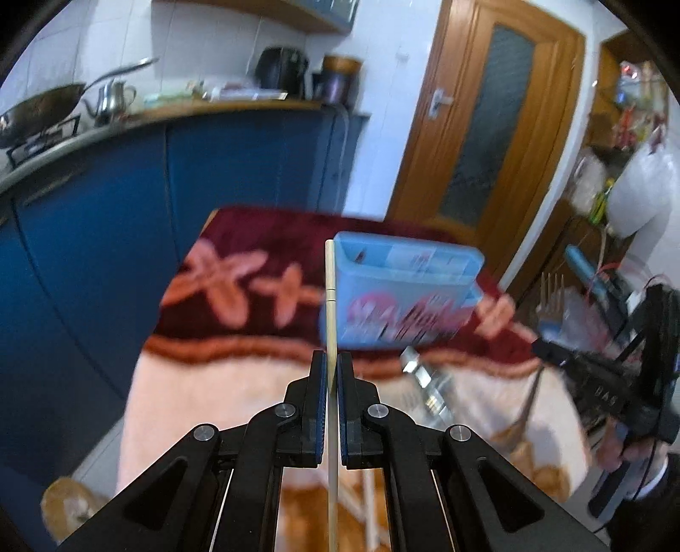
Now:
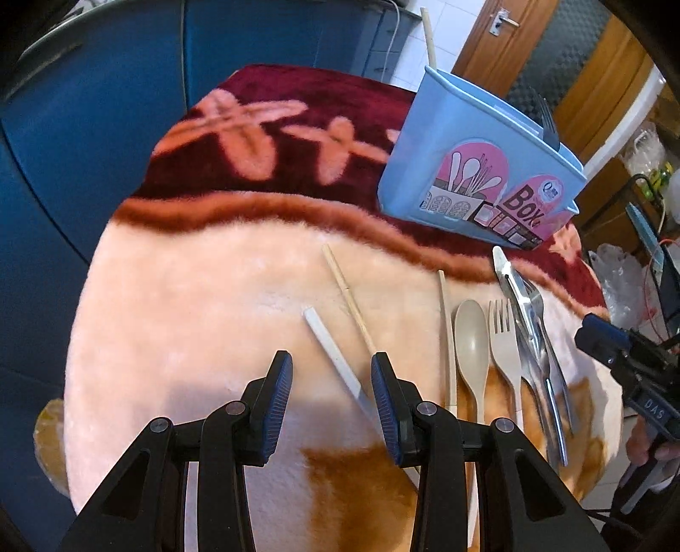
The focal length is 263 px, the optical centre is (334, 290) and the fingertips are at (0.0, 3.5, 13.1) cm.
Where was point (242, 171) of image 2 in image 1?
[226, 321]
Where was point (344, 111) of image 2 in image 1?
[296, 256]
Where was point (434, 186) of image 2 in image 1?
[347, 325]
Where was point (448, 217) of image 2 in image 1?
[363, 340]
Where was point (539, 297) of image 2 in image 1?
[451, 377]
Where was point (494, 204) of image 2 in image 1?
[394, 324]
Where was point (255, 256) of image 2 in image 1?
[242, 380]
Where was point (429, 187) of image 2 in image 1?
[344, 326]
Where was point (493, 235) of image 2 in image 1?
[404, 341]
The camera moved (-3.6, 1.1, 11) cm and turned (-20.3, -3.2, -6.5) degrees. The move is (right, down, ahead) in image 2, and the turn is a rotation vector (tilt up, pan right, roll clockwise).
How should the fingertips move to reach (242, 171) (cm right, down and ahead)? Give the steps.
Match in image 1: (226, 321)
Lens distortion: too large to triangulate
Estimated depth ≈ 17.7 cm
Right of the camera ≈ -7.0 cm
Down from the camera ≈ -9.1 cm
From the fingertips = (right, down, depth) - fingertips = (-7.0, -9.1, 17.7) - (0.0, 3.5, 13.1) = (-7.0, -12.6, 4.6) cm
Between the fingers? no
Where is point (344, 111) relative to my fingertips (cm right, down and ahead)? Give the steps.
Match in image 1: (296, 256)
Lens distortion: too large to triangulate
Estimated depth ≈ 24.5 cm
Right of the camera ≈ 1.1 cm
Down from the camera ≈ -20.1 cm
From the fingertips = (right, down, depth) - fingertips = (1.1, -20.1, 24.5) - (0.0, 3.5, 13.1) = (1.1, -23.6, 11.4) cm
Between the fingers? no
